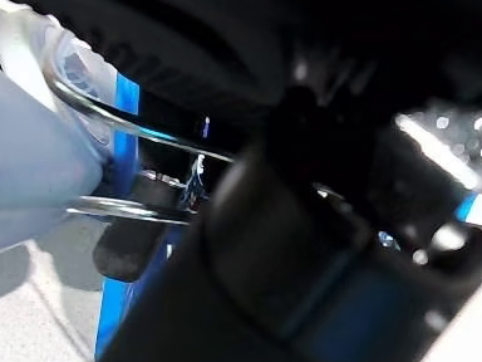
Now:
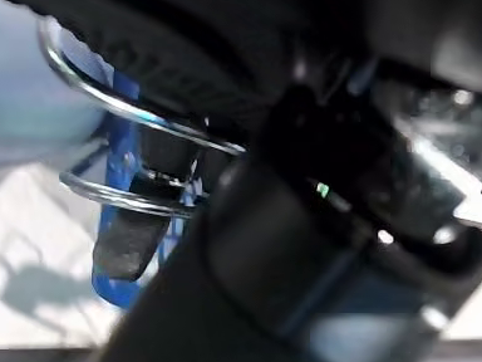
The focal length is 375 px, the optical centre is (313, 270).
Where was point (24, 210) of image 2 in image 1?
[22, 311]
